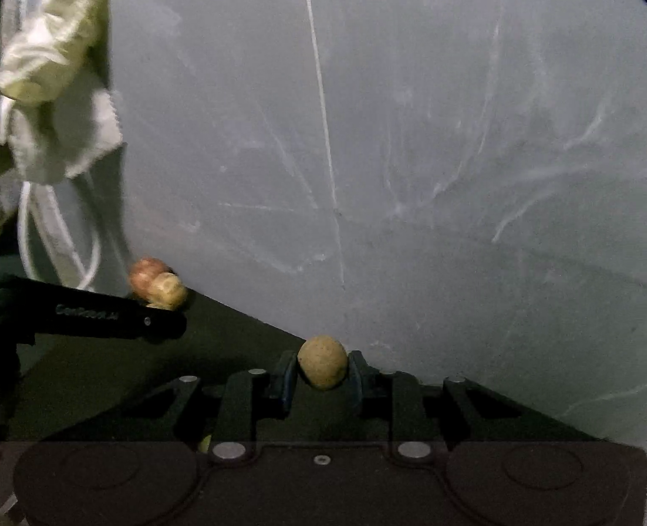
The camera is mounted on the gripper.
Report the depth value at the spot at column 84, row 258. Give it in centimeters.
56.6 centimeters
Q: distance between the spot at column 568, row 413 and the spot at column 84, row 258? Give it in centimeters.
84.5 centimeters
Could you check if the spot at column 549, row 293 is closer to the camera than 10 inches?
yes
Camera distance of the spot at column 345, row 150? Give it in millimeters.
196 millimeters
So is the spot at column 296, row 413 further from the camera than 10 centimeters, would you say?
yes
